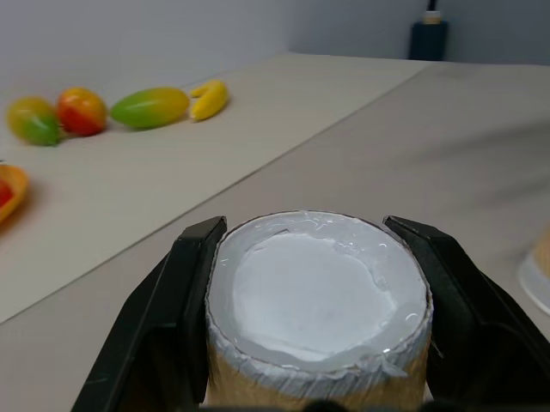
Operator: Quick one: depth of the spot at pixel (255, 256) (millimetres)?
Robot: 76 millimetres.
Operator: quick check: the spot at pixel (517, 256) or the spot at pixel (296, 243) closer to cam?
Robot: The spot at pixel (296, 243).
Operator: How far apart are the spot at pixel (296, 243) and the spot at pixel (332, 172) in real space, point to point (millimetres)?
Robot: 266 millimetres.
Operator: Range to the spot at pixel (386, 89) (millimetres)?
Robot: 548 millimetres.
